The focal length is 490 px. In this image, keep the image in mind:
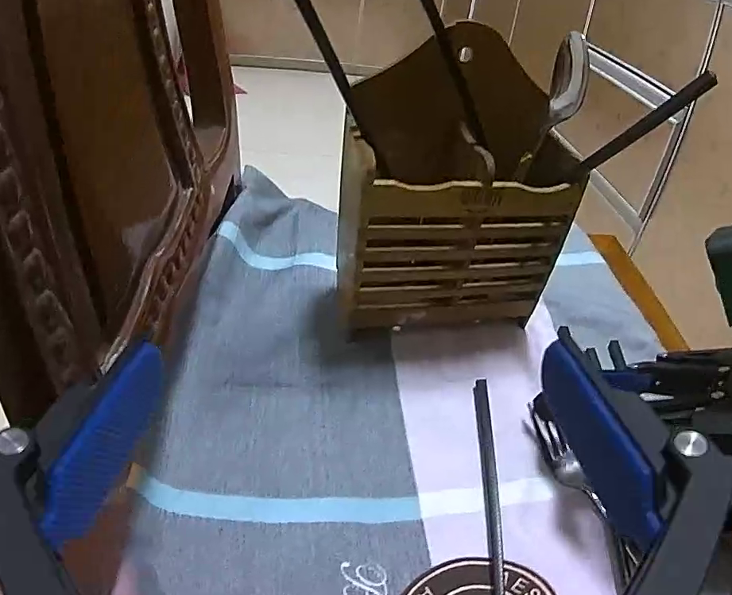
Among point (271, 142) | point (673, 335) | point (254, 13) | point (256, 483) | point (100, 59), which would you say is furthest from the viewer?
point (254, 13)

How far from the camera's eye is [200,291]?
12.99 inches

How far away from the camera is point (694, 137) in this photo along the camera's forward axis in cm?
67.1

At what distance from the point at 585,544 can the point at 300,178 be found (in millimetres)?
1257

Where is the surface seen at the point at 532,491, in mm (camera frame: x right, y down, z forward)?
(96, 117, 259)

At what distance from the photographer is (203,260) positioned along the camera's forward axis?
0.344 m

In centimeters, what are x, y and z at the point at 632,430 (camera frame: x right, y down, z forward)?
(4.9, 2.7, 8.0)

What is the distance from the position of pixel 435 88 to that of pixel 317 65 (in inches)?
80.97

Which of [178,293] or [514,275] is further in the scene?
[514,275]

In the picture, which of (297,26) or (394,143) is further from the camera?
(297,26)

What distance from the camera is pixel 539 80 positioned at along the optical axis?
1.177 metres

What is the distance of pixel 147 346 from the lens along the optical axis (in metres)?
0.110

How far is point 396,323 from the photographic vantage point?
33.5 centimetres

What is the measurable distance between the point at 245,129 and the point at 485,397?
146.3 centimetres

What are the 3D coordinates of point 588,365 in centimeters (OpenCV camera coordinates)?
(5.0, 1.7, 10.2)

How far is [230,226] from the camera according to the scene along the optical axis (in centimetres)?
37.0

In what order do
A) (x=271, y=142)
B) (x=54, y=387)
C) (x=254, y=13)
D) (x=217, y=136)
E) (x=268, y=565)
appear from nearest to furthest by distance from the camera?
(x=54, y=387), (x=268, y=565), (x=217, y=136), (x=271, y=142), (x=254, y=13)

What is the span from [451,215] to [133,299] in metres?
0.176

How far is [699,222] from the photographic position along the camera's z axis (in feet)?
2.248

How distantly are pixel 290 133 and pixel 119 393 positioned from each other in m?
1.594

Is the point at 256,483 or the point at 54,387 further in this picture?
the point at 256,483

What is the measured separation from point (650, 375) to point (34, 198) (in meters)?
0.316

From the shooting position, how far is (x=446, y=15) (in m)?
1.884
